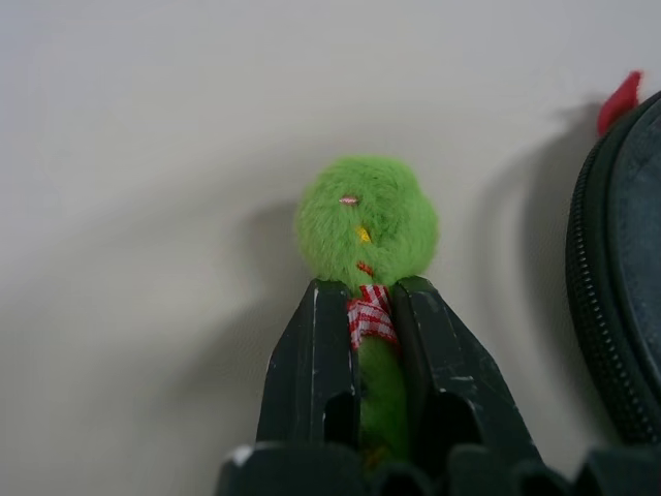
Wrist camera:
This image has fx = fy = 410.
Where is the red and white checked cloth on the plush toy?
Around its neck, below the head
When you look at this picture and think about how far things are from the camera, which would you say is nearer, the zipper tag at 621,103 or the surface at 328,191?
surface at 328,191
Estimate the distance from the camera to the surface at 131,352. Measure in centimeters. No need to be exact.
10
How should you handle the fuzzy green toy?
Hold it gently so you don't crush it or pull off its small stitched-on details.
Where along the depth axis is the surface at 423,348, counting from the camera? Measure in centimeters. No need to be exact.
7
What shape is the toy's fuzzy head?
The head is roundish, like a ball.
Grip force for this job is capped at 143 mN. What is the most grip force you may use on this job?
You may use at most 143 mN of grip force.
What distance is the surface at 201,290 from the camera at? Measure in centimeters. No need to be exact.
11
